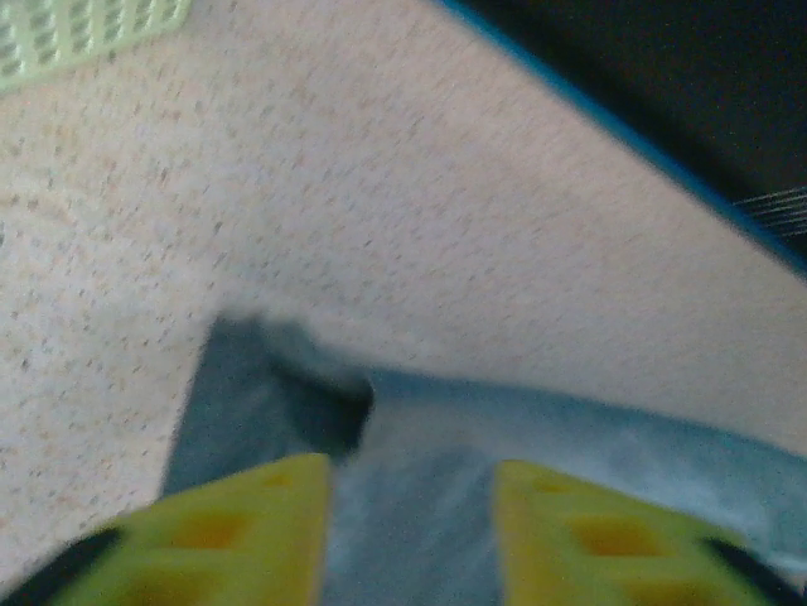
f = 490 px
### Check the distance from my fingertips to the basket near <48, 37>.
~9.0 inches

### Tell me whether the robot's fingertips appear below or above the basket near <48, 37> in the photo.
below

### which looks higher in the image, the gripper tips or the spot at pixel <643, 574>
the gripper tips

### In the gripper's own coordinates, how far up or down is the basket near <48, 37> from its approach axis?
up 3.1 inches

